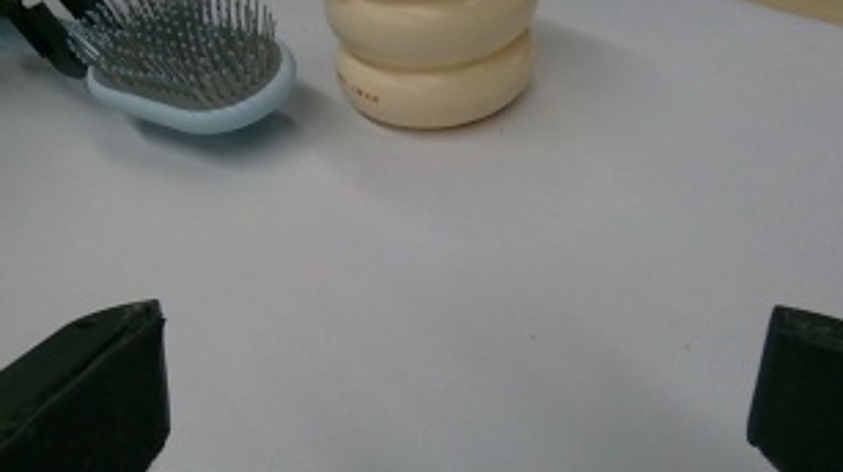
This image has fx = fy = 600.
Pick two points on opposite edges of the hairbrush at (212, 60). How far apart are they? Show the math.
Real size ≈ 11.1 cm
Edge pixels: (83, 60), (292, 60)
Apparent size = 292 - 83 = 209 px
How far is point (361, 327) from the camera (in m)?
0.220
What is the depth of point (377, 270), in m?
0.238
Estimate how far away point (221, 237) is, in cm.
26.1
